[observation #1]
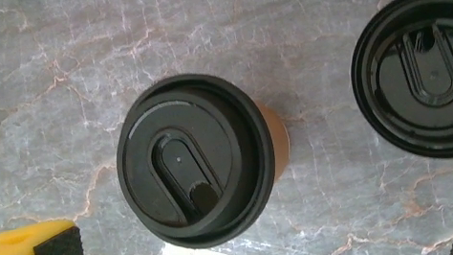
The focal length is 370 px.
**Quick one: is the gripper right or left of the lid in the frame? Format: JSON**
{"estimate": "left"}

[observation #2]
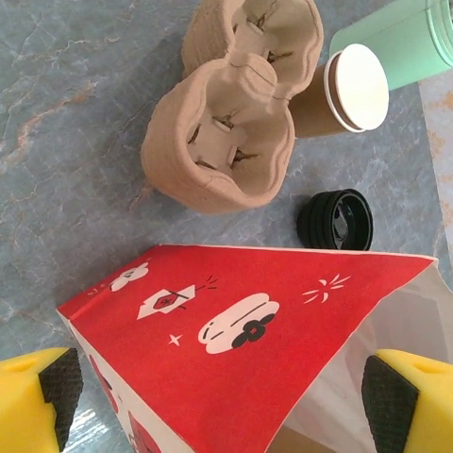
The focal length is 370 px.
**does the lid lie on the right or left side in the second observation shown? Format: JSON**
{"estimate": "right"}

